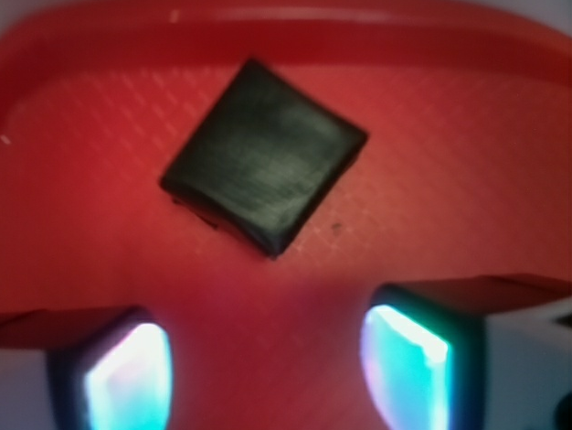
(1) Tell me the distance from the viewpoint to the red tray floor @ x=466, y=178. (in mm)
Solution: about 105mm
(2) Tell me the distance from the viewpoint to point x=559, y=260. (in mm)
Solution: about 106mm
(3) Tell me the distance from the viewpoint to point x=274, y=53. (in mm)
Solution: about 101mm
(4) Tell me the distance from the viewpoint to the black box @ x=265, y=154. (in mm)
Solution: about 92mm
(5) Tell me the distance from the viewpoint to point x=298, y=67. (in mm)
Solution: about 103mm
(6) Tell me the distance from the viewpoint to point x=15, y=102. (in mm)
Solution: about 95mm
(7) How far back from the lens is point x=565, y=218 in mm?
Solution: about 107mm
